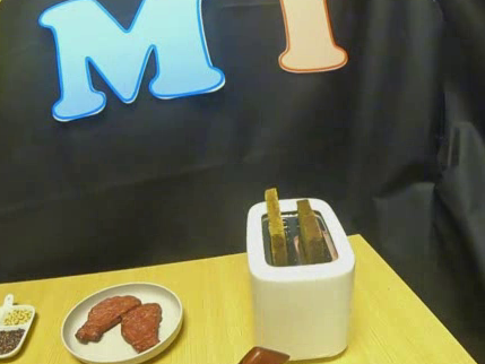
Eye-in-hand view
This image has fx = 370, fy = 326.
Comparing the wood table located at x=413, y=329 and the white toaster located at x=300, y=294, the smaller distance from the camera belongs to the white toaster.
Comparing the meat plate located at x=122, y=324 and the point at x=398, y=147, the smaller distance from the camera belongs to the meat plate located at x=122, y=324.
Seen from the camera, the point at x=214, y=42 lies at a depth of 72.9 centimeters.
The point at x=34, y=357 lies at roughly 44.9 centimeters from the camera.
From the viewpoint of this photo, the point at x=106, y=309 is 55.3 centimeters away.
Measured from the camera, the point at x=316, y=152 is 83.8 centimeters away.
